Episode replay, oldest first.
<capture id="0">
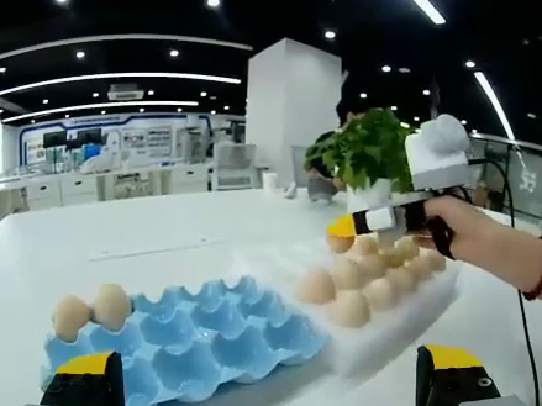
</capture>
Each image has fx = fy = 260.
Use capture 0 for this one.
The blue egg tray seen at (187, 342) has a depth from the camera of 0.19 m.
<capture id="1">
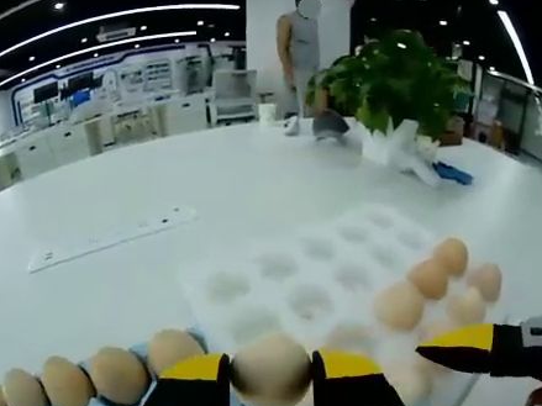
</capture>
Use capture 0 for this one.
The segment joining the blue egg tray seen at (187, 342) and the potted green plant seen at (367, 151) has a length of 0.65 m.
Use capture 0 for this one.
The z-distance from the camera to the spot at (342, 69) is 3.95 m.
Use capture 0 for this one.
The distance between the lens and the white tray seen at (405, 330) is 0.23 m.
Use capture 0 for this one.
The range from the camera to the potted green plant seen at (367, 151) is 0.68 m.
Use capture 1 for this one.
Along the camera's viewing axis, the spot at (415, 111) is 0.48 m out.
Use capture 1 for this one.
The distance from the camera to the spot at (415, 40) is 0.41 m.
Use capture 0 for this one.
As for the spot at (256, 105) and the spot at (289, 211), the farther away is the spot at (256, 105).
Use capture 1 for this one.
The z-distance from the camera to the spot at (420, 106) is 0.47 m.
